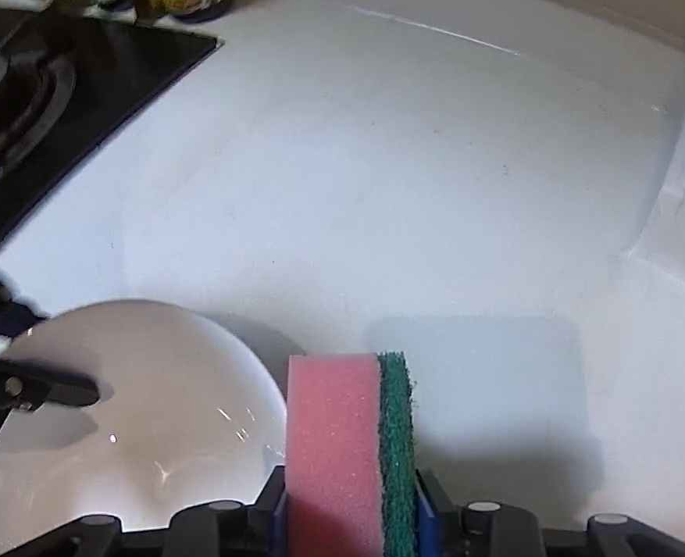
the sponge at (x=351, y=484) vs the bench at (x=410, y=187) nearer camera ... the sponge
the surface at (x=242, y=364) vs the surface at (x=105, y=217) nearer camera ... the surface at (x=242, y=364)
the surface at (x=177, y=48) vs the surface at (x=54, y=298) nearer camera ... the surface at (x=54, y=298)
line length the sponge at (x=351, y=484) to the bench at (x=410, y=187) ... 220 millimeters
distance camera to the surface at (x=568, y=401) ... 240 millimeters
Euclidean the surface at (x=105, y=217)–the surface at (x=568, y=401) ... 271 millimeters
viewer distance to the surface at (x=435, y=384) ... 252 millimeters
